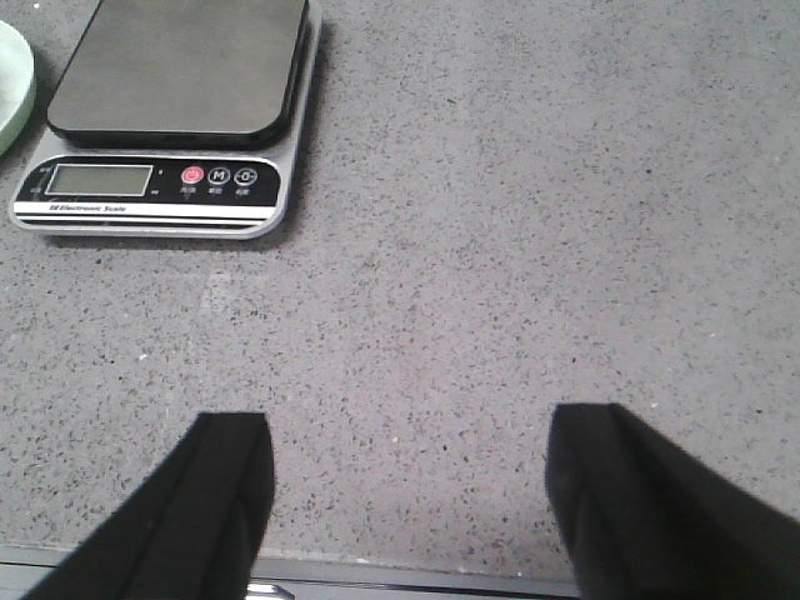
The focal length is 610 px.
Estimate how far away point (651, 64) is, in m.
0.404
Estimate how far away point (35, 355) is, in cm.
30.4
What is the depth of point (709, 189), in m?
0.344
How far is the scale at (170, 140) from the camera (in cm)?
33.4
